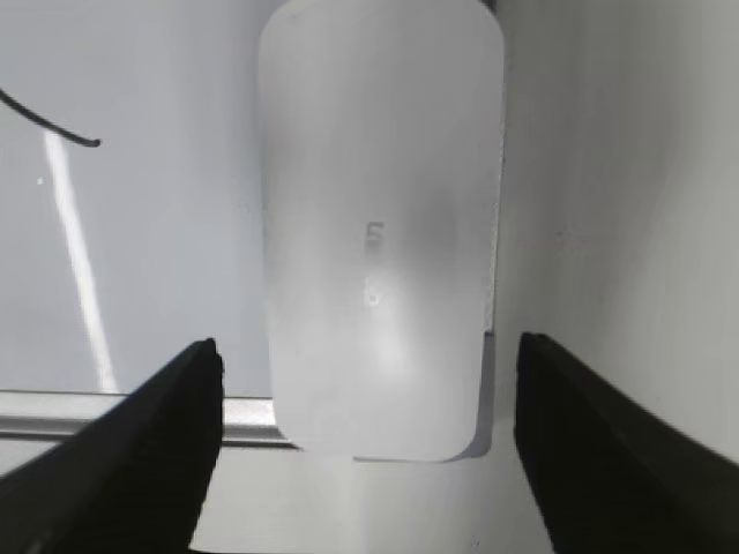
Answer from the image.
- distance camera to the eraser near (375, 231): 15.0 centimeters
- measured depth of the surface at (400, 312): 15.5 centimeters
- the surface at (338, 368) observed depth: 16.1 centimeters
